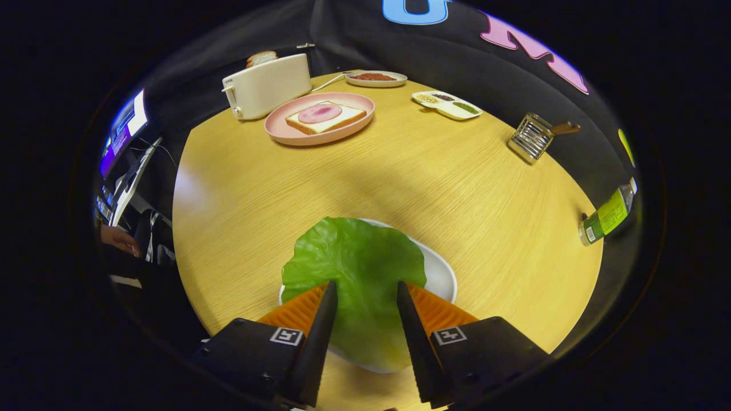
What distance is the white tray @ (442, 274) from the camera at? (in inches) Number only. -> 6
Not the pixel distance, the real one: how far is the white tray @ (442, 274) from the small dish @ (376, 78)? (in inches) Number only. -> 25
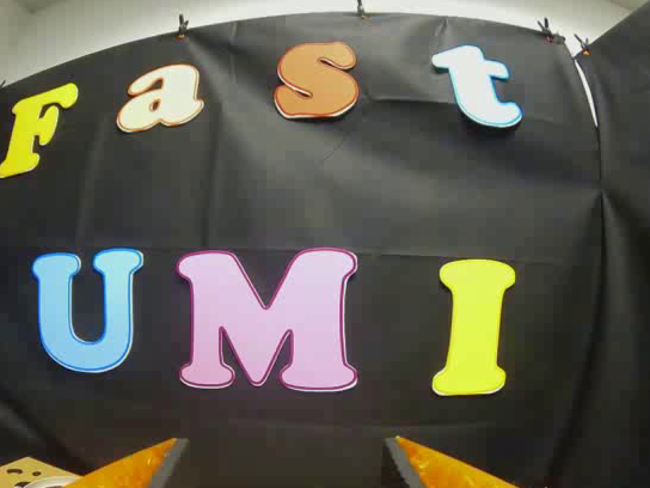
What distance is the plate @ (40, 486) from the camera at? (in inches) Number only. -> 20
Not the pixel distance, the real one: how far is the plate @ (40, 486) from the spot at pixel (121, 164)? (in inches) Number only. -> 35
